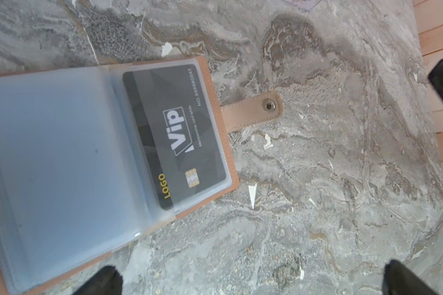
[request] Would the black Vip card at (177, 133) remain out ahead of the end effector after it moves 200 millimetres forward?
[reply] no
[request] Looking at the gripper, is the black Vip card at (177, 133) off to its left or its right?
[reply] left
